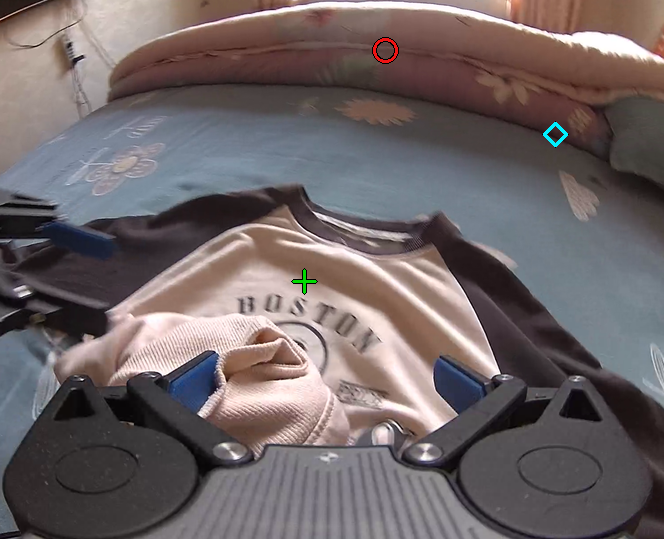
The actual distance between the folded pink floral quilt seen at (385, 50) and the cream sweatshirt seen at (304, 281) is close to twenty-five inches.
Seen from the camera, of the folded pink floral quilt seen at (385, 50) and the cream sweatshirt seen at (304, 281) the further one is the folded pink floral quilt.
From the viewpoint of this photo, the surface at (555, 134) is twenty-one inches away.
